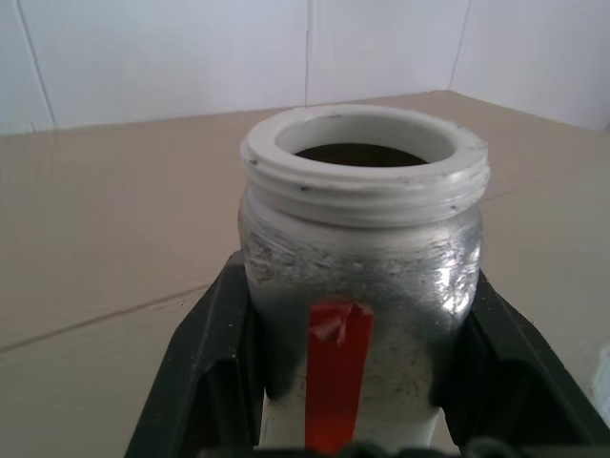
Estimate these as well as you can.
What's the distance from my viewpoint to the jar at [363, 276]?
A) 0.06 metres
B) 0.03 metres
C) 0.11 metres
A) 0.06 metres

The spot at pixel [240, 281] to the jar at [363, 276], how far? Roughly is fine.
0.03 metres

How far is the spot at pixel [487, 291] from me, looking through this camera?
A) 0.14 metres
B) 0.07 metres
B) 0.07 metres

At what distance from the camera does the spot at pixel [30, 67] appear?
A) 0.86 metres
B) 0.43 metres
B) 0.43 metres

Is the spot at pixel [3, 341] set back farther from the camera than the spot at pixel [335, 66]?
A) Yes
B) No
B) No

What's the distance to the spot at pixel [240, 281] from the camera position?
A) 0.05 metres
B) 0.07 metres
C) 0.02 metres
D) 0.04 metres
B) 0.07 metres

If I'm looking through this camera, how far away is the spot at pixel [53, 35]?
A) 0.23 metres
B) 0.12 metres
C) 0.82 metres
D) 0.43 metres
D) 0.43 metres

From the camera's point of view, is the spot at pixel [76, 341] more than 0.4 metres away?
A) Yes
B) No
B) No

